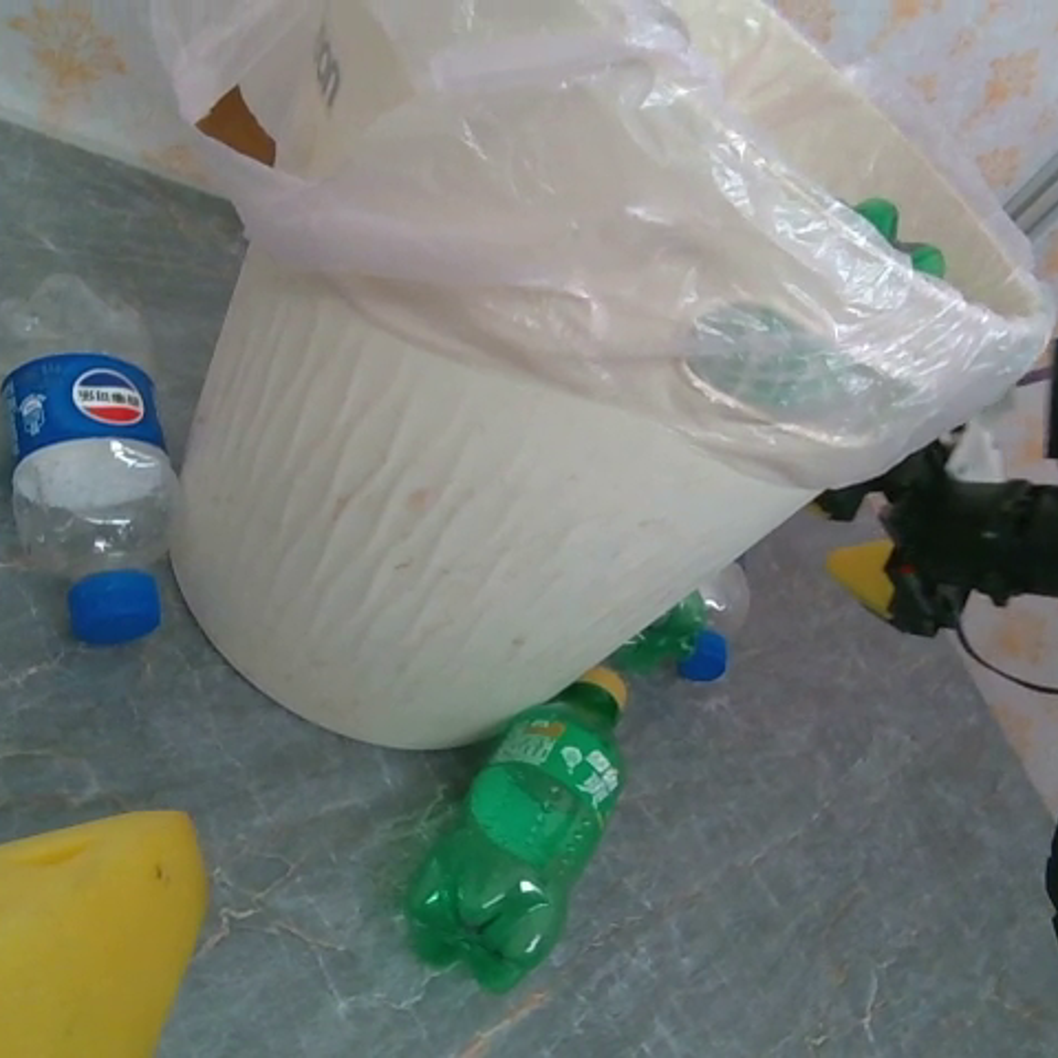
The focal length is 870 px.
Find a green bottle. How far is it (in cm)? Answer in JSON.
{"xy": [490, 893], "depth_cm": 31.7}
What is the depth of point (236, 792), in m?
0.34
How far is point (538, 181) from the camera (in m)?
0.19
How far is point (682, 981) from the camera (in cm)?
40.6
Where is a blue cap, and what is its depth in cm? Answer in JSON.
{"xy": [113, 605], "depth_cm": 32.4}
